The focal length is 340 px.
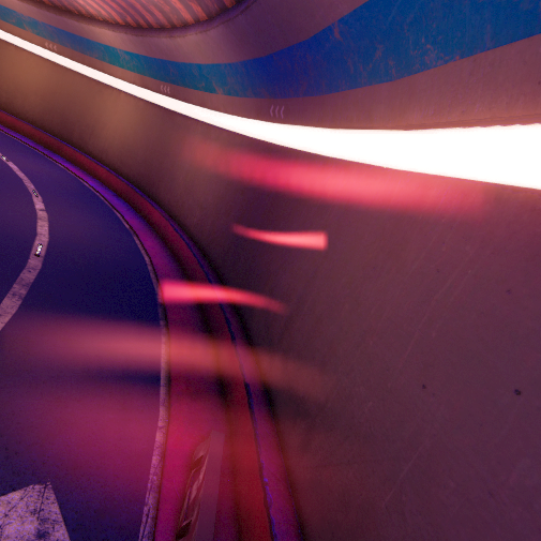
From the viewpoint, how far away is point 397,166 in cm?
780

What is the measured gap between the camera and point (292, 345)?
879 cm

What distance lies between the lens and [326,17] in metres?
8.18

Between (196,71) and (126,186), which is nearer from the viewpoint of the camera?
(196,71)

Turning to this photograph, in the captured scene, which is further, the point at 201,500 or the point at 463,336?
the point at 201,500

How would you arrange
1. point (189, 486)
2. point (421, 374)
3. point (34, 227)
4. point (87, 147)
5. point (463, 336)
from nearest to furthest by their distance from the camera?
1. point (463, 336)
2. point (421, 374)
3. point (189, 486)
4. point (34, 227)
5. point (87, 147)

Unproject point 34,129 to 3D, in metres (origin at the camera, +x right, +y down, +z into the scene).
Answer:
(-23.01, -13.79, 32.02)

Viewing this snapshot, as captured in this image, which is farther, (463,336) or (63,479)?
(63,479)

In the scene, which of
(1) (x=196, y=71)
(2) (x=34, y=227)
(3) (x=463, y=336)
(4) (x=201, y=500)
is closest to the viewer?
(3) (x=463, y=336)

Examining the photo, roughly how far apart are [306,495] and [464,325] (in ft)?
13.7

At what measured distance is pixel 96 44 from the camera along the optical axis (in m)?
26.9

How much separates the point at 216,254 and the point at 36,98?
30.3 meters

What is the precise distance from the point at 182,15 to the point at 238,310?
14658 millimetres

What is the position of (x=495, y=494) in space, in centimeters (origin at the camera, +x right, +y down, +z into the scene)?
(211, 211, 339)

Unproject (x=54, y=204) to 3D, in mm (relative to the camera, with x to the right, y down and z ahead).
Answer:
(-12714, -3900, 19423)

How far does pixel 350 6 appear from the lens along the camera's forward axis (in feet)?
23.7

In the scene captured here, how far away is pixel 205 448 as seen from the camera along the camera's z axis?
24.9 feet

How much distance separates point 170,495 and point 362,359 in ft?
15.6

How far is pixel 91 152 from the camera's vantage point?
30.1 m

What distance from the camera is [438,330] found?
4807 mm

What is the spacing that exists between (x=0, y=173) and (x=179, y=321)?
17078 millimetres

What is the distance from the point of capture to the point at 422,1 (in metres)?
5.61

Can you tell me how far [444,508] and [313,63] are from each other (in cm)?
1080
